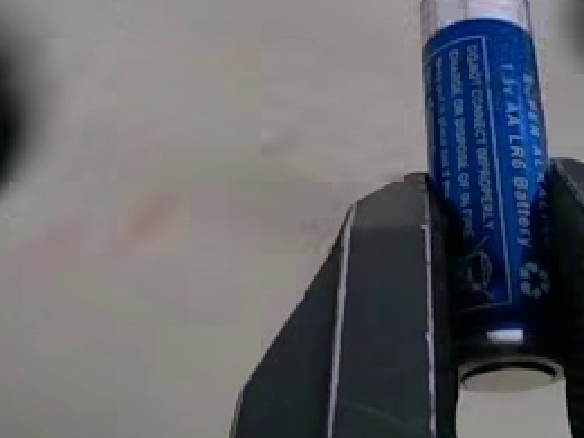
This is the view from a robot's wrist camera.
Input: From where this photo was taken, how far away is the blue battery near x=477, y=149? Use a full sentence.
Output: The blue battery near x=477, y=149 sits 92 mm from the camera.
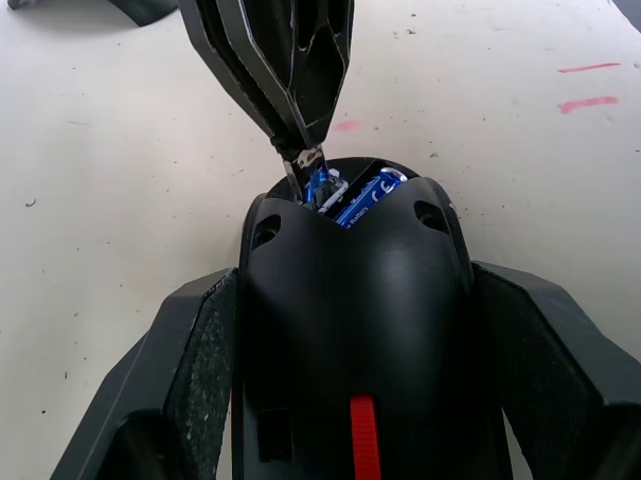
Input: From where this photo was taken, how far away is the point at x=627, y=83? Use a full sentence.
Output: The point at x=627, y=83 sits 154 mm from the camera.
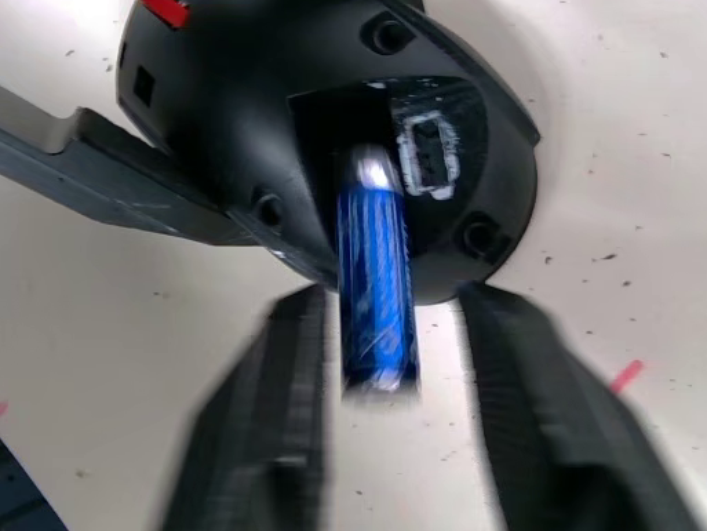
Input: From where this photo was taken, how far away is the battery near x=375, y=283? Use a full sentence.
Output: The battery near x=375, y=283 sits 94 mm from the camera.
